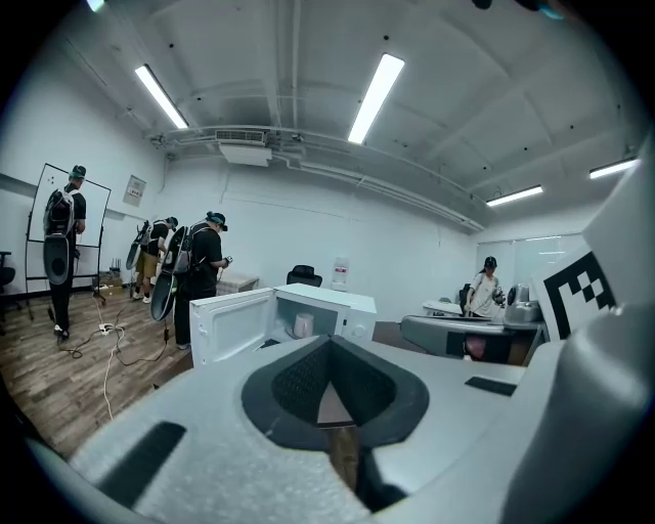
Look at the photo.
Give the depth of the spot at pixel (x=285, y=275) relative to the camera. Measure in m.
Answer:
2.831 meters
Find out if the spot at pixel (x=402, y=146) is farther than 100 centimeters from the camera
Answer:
Yes
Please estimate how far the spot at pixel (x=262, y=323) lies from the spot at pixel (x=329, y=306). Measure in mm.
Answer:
293 millimeters
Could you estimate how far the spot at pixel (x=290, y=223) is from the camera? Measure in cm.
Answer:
286.1 centimeters
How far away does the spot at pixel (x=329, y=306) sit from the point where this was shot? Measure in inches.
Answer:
23.0 inches
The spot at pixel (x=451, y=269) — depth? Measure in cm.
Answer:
348.6 centimeters
